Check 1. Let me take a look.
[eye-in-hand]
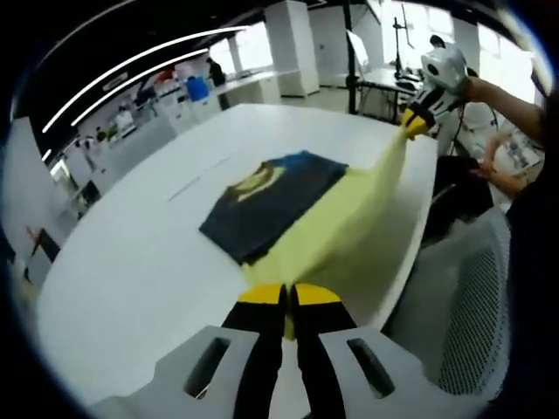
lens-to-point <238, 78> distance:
3356 millimetres
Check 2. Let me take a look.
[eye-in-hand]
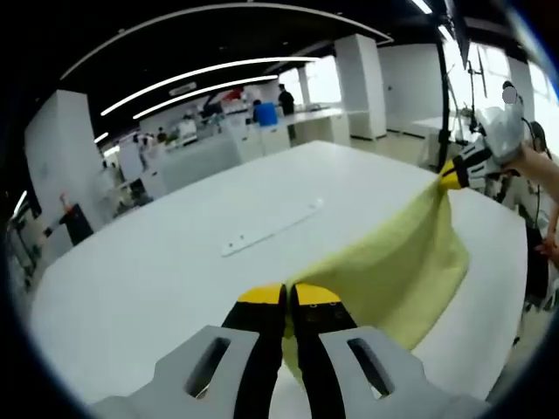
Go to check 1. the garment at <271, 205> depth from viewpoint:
373 millimetres
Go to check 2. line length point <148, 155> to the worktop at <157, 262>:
1961 millimetres
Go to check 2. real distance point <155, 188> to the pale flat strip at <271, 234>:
2080 millimetres
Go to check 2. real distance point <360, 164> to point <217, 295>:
654 millimetres
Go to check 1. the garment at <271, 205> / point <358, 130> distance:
428 millimetres
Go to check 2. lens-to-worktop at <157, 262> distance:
381 millimetres
